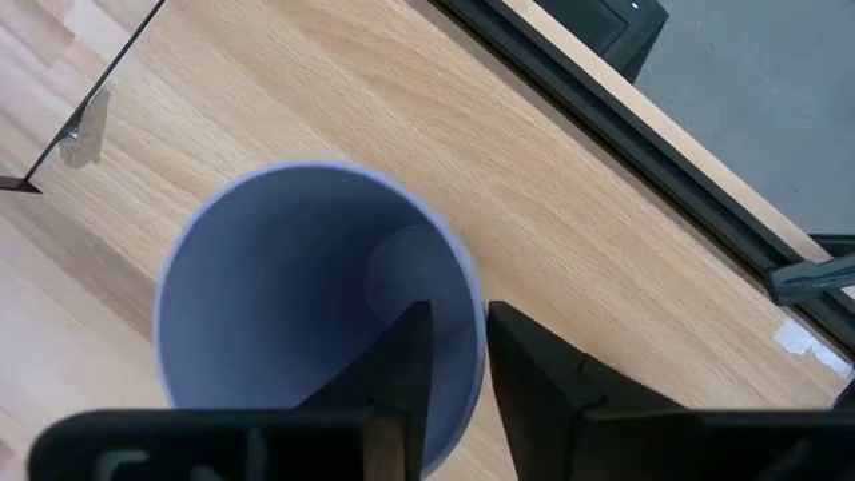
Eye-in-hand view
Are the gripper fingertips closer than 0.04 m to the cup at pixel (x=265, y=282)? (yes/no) No.
